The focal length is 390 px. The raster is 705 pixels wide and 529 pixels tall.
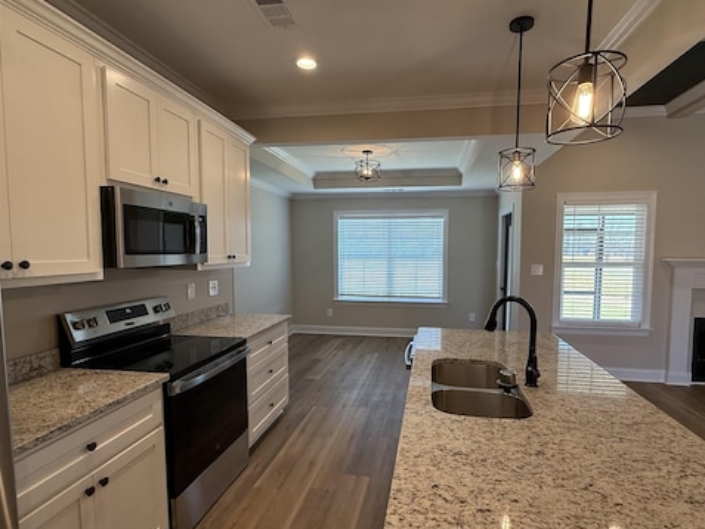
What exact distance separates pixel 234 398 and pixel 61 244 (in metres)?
1.30

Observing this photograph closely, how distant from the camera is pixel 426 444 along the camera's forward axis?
3.80 ft

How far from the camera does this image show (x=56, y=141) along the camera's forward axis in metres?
1.71

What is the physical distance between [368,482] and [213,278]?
2049 millimetres

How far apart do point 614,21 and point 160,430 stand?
10.5 feet

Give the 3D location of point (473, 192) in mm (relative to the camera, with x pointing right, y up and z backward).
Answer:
(2032, 1178, -6396)

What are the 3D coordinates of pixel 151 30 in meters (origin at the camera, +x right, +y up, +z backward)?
(-1.16, 1.36, -2.38)

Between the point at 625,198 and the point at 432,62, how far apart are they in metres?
2.85

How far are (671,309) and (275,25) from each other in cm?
461

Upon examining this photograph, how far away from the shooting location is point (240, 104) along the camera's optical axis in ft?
11.6

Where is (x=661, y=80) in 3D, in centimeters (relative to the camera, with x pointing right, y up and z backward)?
(261, 155, -319)

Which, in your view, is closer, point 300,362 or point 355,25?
point 355,25

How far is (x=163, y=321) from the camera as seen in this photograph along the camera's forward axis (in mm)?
2658

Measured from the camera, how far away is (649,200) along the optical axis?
402cm

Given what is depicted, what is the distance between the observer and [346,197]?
6.86m

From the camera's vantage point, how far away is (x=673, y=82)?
10.6 feet

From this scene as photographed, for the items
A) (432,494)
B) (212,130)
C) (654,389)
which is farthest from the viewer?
(654,389)

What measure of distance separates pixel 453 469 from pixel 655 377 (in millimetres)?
4407

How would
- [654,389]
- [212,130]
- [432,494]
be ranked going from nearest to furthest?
1. [432,494]
2. [212,130]
3. [654,389]

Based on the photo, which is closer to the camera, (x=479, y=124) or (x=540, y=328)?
(x=479, y=124)

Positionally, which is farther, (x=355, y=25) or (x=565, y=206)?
(x=565, y=206)

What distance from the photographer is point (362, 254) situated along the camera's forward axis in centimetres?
694

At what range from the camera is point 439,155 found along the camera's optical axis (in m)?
4.98
